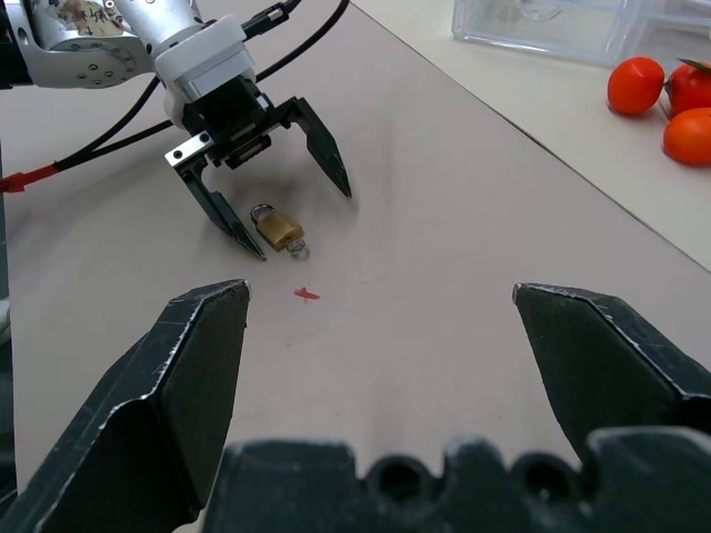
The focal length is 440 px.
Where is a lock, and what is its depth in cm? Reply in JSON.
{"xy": [278, 229], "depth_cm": 27.6}
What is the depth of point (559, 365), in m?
0.085
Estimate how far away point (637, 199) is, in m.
0.288
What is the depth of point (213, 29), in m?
0.228
